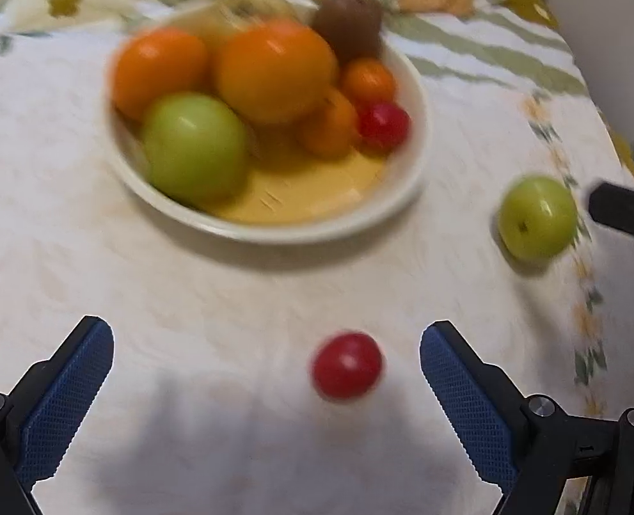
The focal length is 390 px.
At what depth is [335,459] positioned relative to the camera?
171mm

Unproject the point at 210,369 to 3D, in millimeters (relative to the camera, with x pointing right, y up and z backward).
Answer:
(-49, -54, -177)

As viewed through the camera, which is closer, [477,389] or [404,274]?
[477,389]

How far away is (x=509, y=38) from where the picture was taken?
26.10 inches

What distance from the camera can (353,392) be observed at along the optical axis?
16.9cm

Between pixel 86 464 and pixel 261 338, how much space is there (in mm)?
109

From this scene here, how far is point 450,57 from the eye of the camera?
613 mm

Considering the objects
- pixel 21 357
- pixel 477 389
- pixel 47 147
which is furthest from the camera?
pixel 47 147

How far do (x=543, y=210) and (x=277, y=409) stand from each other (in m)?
0.178

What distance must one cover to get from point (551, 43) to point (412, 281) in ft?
2.761

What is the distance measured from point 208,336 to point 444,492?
0.148 m

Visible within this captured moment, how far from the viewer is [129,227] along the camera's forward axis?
194 mm

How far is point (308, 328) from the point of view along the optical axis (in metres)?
0.194

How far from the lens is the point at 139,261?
18.9 centimetres

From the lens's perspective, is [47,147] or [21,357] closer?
[21,357]

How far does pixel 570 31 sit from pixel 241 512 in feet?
4.388

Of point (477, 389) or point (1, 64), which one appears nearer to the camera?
point (477, 389)

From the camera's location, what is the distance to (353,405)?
183 mm

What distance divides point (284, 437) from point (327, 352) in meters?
0.047

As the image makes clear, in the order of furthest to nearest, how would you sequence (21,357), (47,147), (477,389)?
(47,147) → (21,357) → (477,389)

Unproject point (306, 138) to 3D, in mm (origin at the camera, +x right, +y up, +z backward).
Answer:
(-5, 66, -213)

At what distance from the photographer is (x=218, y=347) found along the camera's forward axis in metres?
0.181

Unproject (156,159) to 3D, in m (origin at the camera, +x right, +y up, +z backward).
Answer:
(-0.074, 0.045, -0.167)
